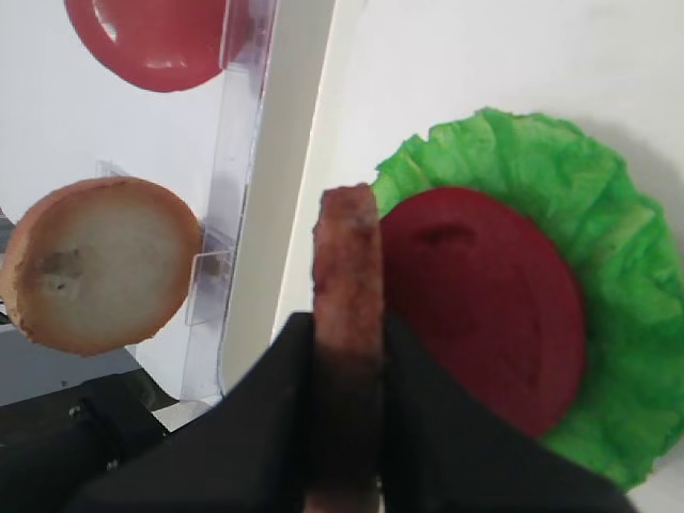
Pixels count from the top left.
(1) How far away does point (x=374, y=264) sit from the point where this was shot, in centimeters?
Solution: 10.1 cm
(2) what is distance of point (x=185, y=142) to the camera
Answer in centimeters.
Solution: 31.1 cm
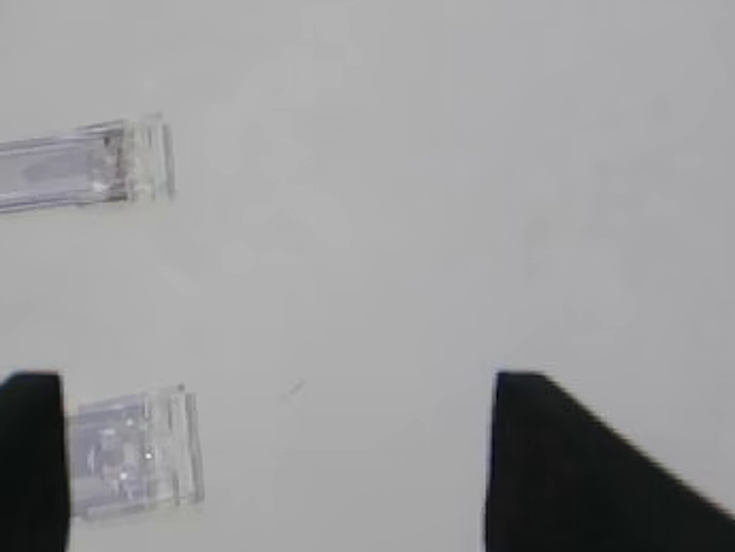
(3) How far away does point (x=122, y=333) sit from the point where this was shot, in centimeters?
Solution: 36.6 cm
(4) what is distance of point (x=710, y=77) to the camera
Answer in centimeters.
Solution: 43.8 cm
